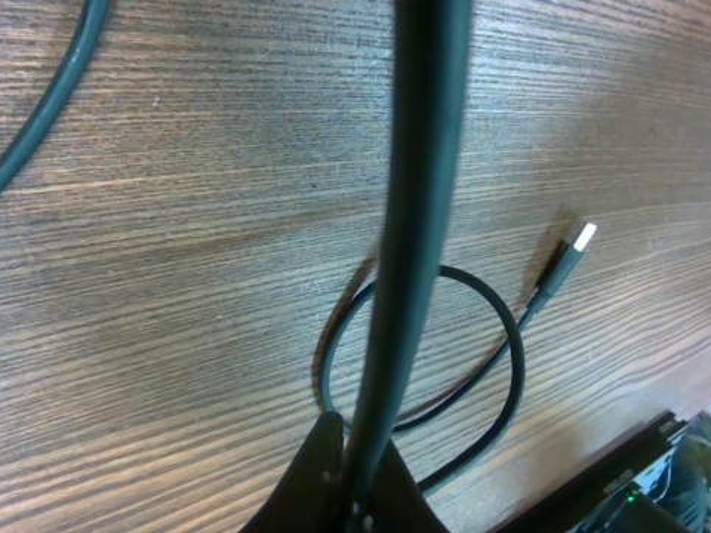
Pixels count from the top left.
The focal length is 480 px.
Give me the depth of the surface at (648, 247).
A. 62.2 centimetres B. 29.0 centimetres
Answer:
B
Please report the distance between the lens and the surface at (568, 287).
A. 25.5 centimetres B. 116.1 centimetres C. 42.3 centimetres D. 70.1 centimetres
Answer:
A
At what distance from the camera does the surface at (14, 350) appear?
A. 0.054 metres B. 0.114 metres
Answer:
B
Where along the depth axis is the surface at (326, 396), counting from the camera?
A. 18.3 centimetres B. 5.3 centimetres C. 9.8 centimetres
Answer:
A
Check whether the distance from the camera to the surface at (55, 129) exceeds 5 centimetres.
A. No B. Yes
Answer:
B
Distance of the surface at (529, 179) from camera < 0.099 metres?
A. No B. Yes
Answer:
A
